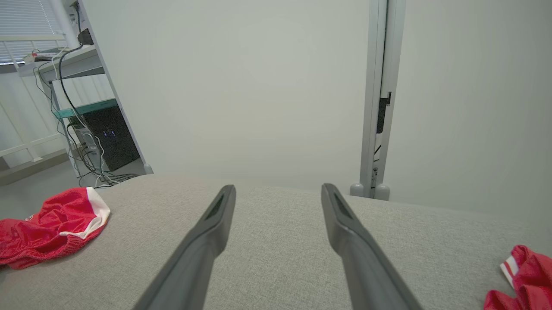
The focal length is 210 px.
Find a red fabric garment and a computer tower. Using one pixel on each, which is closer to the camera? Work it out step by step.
Red fabric garment: at (46, 237), depth ≈ 32.4 cm
Computer tower: at (104, 121), depth ≈ 158.2 cm
Compare the depths: 32.4 < 158.2
Answer: red fabric garment
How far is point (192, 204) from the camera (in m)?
0.395
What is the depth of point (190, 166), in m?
0.904
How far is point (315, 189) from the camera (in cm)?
70.8
